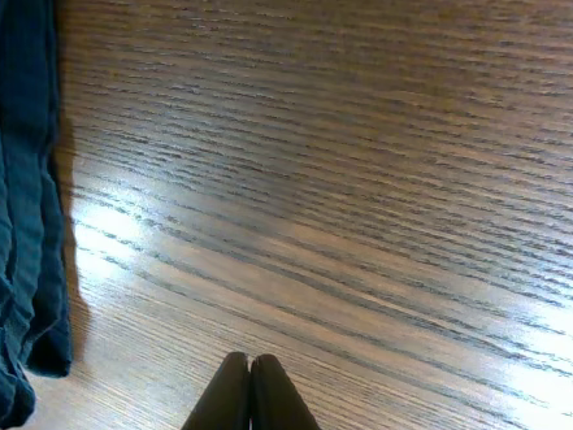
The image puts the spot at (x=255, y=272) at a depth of 0.119 m.
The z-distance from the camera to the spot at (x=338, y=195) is 0.101 m.
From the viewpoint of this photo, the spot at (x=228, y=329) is 0.132 m away.
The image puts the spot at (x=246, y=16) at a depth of 0.092 m.
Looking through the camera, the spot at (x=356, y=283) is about 0.109 m away.
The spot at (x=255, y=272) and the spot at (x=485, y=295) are 0.057 m apart.
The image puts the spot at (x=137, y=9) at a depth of 0.100 m.
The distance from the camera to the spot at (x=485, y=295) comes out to 0.098 m.
